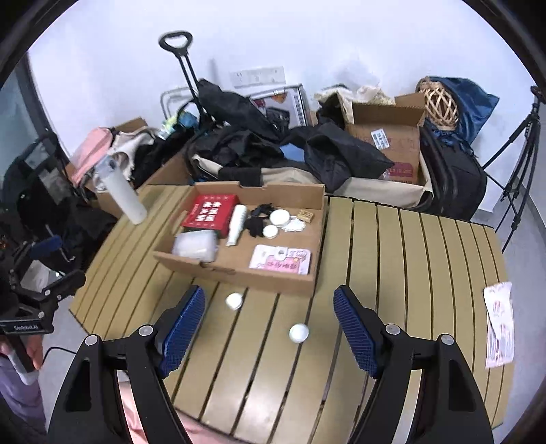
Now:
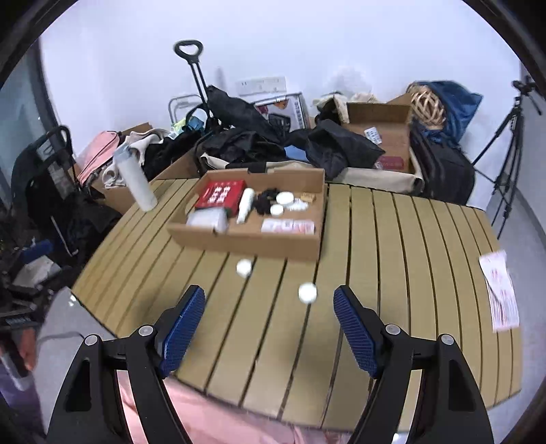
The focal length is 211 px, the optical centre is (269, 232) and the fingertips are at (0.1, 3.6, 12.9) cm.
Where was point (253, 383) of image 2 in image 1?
[244, 415]
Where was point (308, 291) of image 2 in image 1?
[299, 331]
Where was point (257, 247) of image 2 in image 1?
[247, 279]
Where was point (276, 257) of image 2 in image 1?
[268, 290]
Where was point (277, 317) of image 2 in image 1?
[268, 353]
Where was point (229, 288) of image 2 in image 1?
[220, 321]
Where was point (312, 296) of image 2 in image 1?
[304, 335]
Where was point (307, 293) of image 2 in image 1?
[299, 333]
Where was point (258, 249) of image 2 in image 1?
[248, 281]
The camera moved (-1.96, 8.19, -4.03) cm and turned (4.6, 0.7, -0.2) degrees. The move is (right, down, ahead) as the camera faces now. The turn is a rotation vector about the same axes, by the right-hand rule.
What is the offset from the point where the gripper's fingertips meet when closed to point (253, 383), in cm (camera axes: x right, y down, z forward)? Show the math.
Match in image 1: (244, 415)
Lens distortion: too large to triangulate
Estimated depth ≈ 24.7 cm
Right of the camera ≈ -2.3 cm
Down from the camera ≈ 21.8 cm
From the fingertips = (right, down, depth) − fingertips = (-2.3, 21.8, 24.7) − (0.1, 3.6, 12.9) = (-2.4, 18.2, 11.8) cm
Between the fingers? no
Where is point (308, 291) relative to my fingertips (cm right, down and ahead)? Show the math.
Match in image 1: (299, 331)
Lens distortion: too large to triangulate
Estimated depth ≈ 32.6 cm
Right of the camera ≈ 6.2 cm
Down from the camera ≈ 9.5 cm
From the fingertips = (right, down, depth) − fingertips = (6.2, 9.5, 32.6) − (0.1, 3.6, 12.9) = (6.1, 5.9, 19.7) cm
Between the fingers? no
